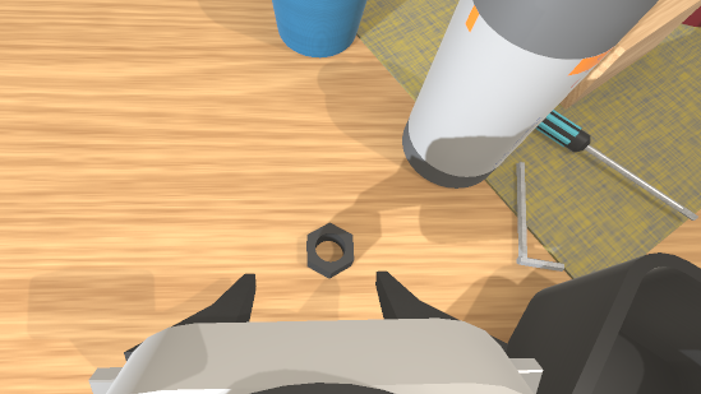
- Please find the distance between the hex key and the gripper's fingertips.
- Estimated at 13.6 centimeters.
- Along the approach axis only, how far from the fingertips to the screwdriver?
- 9.0 centimeters from the fingertips.
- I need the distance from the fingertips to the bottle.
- My estimate: 12.3 centimeters.
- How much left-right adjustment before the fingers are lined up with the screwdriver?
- About 16.9 centimeters right.
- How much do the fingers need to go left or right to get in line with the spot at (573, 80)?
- From here, 10.5 centimeters right.
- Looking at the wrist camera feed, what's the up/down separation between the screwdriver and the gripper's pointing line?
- Should be 4.6 centimeters up.
